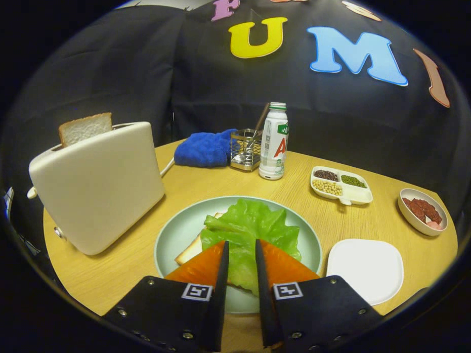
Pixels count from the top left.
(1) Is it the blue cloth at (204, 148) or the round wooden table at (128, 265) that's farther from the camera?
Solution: blue cloth
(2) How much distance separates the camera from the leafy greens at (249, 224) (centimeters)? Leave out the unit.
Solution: 20
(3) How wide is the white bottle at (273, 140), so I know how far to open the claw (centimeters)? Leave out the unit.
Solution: 6
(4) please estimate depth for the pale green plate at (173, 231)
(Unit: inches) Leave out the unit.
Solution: 8
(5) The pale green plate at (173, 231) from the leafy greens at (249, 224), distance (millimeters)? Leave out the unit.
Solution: 107
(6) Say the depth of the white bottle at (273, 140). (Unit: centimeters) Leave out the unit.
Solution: 36
